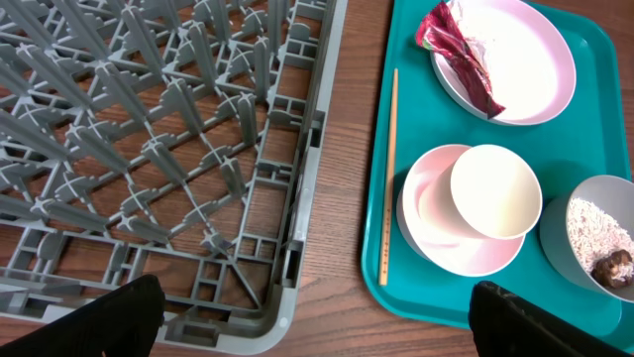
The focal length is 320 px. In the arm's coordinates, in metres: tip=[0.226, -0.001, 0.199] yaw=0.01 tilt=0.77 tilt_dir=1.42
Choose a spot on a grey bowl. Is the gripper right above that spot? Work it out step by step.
Grey bowl: pixel (606, 189)
Where the gripper would land: (288, 286)
Gap right in the picture ≈ 0.333 m
Gap up in the picture ≈ 0.097 m
Picture right, in the arm's axes = (cos(yaw), sin(yaw)) = (cos(0.01), sin(0.01)) = (1.000, 0.010)
Picture up, in the arm's axes = (-sin(yaw), cos(yaw)) = (-0.010, 1.000)
Move = gap right × picture right + gap up × picture up = 0.333 × (1.000, 0.010) + 0.097 × (-0.010, 1.000) = (0.332, 0.100) m
New position = tip + move = (0.226, -0.001) + (0.332, 0.100) = (0.558, 0.099) m
Distance to move = √(0.332² + 0.100²) = 0.347 m
Lined up (within 0.02 m)? 0.347 ≥ 0.02, so no
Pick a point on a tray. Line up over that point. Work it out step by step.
Tray: pixel (573, 148)
Where the gripper would land: (288, 286)
Gap right in the picture ≈ 0.342 m
Gap up in the picture ≈ 0.158 m
Picture right, in the arm's axes = (cos(yaw), sin(yaw)) = (cos(0.01), sin(0.01)) = (1.000, 0.010)
Picture up, in the arm's axes = (-sin(yaw), cos(yaw)) = (-0.010, 1.000)
Move = gap right × picture right + gap up × picture up = 0.342 × (1.000, 0.010) + 0.158 × (-0.010, 1.000) = (0.340, 0.161) m
New position = tip + move = (0.226, -0.001) + (0.340, 0.161) = (0.566, 0.160) m
Distance to move = √(0.340² + 0.161²) = 0.376 m
Lined up already (within 0.02 m)? 0.376 ≥ 0.02, so no
